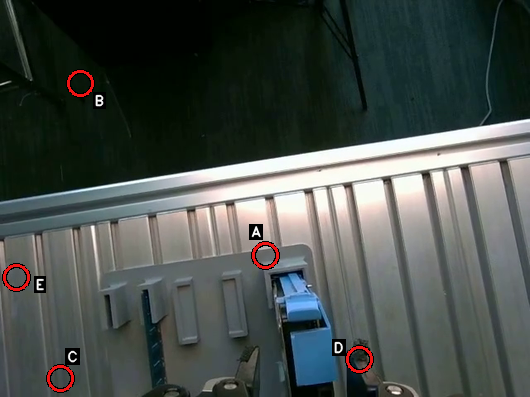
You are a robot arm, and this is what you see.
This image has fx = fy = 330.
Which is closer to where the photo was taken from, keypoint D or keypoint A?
keypoint D

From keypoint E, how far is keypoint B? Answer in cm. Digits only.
106.0

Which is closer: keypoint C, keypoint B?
keypoint C

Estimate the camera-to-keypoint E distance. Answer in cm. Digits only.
32.0

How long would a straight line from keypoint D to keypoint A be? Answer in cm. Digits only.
20.1

